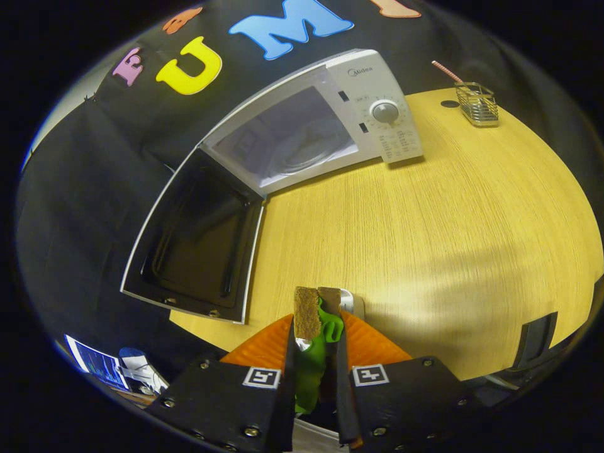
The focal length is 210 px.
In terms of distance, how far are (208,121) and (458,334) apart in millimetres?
1098

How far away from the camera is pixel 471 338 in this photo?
0.480ft

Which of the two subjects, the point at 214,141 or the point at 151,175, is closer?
the point at 214,141

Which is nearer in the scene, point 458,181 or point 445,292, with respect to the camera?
point 445,292

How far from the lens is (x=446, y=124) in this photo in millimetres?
329

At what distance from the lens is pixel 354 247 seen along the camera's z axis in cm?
31.6

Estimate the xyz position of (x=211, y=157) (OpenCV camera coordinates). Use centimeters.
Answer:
(-19.8, -17.2, 39.7)

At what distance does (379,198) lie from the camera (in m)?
0.332

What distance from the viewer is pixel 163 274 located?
25.3 cm

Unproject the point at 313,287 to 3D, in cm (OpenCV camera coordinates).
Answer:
(1.8, 11.2, 31.8)

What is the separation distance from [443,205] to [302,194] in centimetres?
28.8

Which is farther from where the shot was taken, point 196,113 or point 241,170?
point 196,113

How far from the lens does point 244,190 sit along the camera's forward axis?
1.499 feet

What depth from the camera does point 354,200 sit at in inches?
14.21

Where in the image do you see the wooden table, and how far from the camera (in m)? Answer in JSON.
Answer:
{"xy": [449, 238], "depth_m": 0.234}

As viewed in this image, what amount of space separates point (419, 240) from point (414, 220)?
0.128 feet

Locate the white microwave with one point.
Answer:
(377, 82)

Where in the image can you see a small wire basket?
(477, 104)

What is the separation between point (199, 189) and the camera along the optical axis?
1.177 feet

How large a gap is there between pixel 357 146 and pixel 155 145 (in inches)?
43.79
